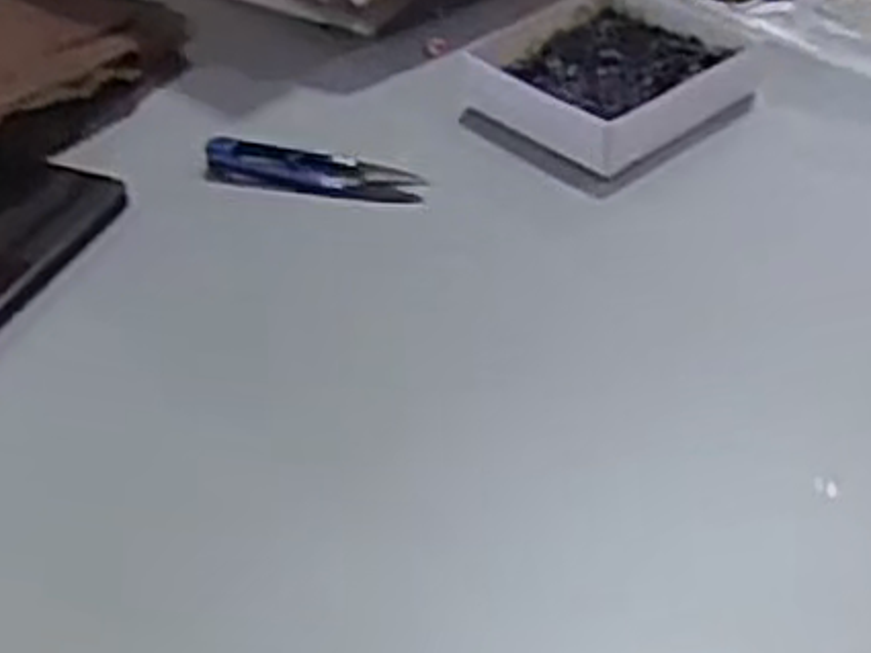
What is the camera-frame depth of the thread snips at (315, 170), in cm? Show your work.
Edges: (204, 147), (426, 185)
Real size parallel to the image plane ≈ 10.1 cm
Apparent size = √((426 − 204)² + (185 − 147)²) = 225 px
Focal length ≈ 1430 px
Distance from the camera = focal length × real size ÷ apparent size = 1430 × 10.1 ÷ 225 = 64.2 cm
